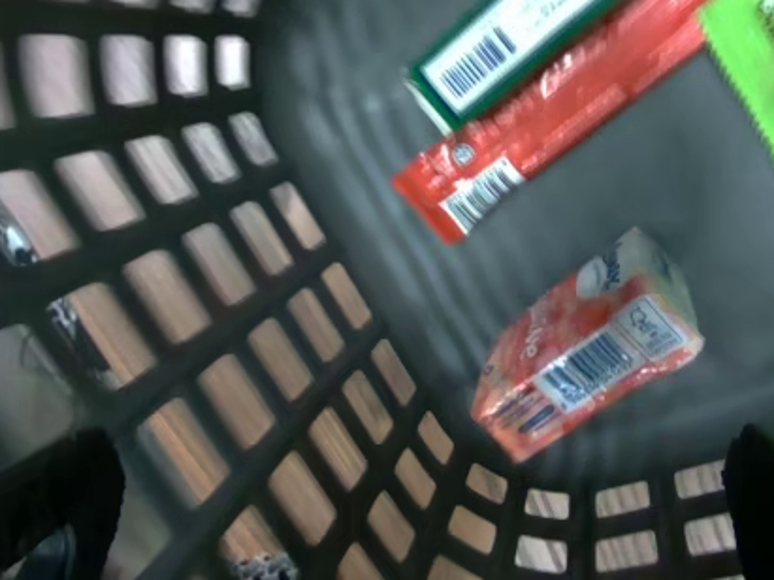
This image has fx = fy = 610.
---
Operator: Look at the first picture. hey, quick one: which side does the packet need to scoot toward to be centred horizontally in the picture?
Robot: left
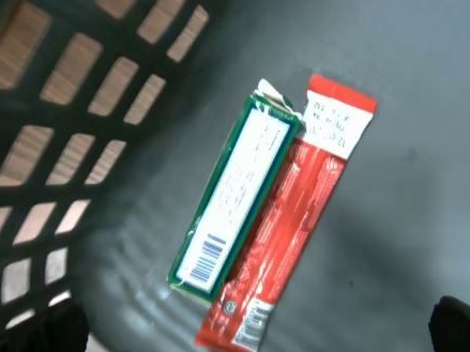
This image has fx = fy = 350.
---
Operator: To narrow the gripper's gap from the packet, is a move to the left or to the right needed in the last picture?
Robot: right
